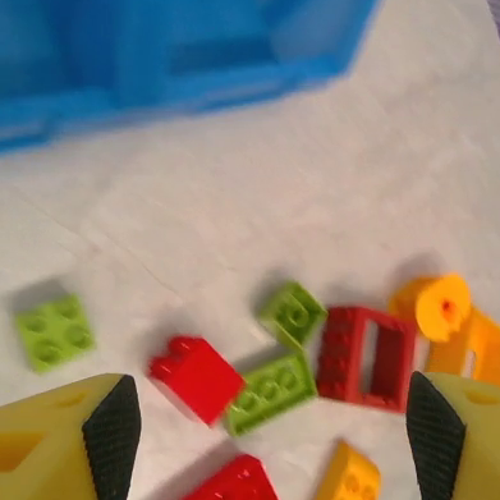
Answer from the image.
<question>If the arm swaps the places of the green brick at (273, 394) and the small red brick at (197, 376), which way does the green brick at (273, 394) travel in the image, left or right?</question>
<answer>left</answer>
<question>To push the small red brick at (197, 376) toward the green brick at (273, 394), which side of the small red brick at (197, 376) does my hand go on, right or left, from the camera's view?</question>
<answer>left</answer>
